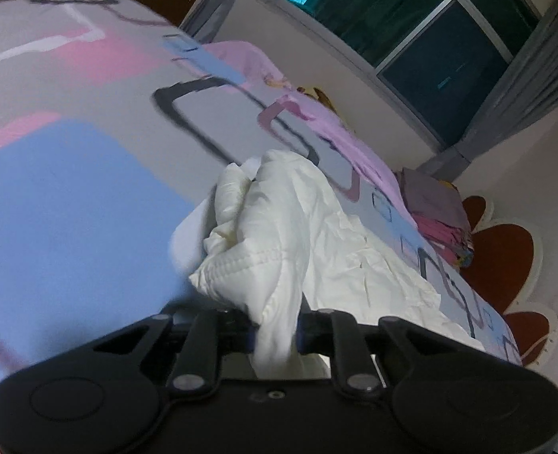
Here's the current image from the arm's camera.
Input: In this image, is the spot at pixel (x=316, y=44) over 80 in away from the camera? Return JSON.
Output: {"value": false}
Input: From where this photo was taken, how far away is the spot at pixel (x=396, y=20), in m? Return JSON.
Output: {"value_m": 1.461}
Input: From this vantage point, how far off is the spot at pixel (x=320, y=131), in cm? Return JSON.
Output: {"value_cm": 76.5}
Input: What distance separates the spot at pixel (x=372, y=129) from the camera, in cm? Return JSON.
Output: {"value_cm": 183.9}
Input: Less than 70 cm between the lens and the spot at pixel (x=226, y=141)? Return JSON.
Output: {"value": true}
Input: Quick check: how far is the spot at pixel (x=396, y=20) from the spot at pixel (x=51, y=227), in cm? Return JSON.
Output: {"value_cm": 204.5}
